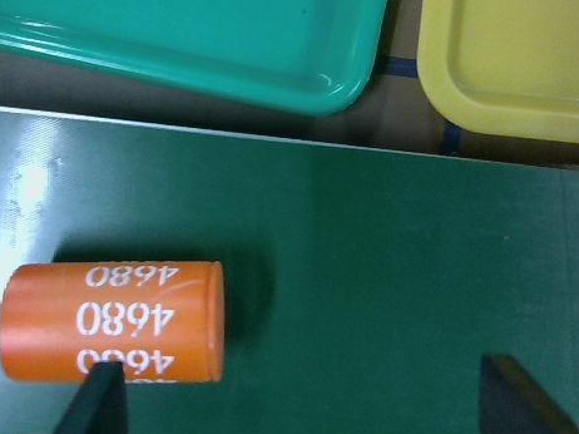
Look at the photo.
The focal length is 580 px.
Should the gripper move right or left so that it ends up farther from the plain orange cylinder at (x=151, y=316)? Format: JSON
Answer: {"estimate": "right"}
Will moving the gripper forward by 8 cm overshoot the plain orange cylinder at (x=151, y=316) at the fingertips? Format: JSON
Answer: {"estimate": true}
